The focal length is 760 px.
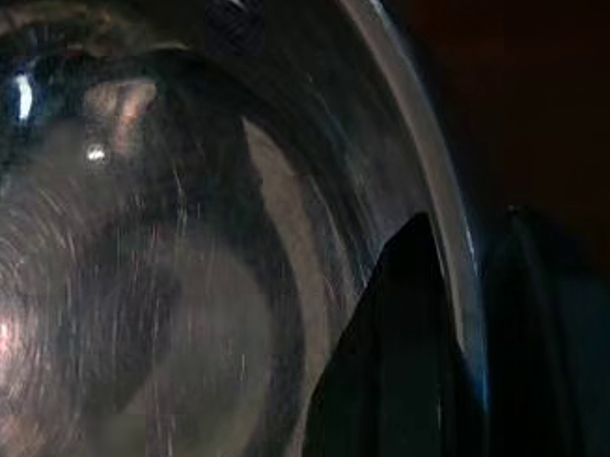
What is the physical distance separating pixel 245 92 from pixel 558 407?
0.260 feet

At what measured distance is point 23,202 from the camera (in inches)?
5.99

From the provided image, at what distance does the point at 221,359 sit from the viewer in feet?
0.435

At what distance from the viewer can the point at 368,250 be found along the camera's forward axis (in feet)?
0.376

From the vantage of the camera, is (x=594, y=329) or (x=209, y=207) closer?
(x=594, y=329)

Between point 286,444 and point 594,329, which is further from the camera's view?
point 286,444

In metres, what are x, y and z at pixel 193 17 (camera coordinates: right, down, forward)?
(-0.019, -0.036, 0.129)

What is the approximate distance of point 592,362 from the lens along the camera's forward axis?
0.070 m

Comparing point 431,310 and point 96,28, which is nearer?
point 431,310

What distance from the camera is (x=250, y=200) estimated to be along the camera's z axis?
0.132m

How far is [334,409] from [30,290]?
9.2cm

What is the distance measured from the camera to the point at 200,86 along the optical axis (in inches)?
5.34

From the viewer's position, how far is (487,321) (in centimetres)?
7.8

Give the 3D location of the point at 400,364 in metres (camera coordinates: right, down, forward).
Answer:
(0.009, 0.013, 0.075)

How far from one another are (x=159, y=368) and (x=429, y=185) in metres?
0.072

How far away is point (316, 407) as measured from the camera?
0.077 metres

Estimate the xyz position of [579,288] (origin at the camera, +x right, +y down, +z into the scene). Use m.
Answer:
(0.027, 0.006, 0.074)

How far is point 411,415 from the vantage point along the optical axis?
71 millimetres

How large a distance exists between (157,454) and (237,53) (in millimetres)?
68

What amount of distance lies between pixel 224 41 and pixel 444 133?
5.8cm
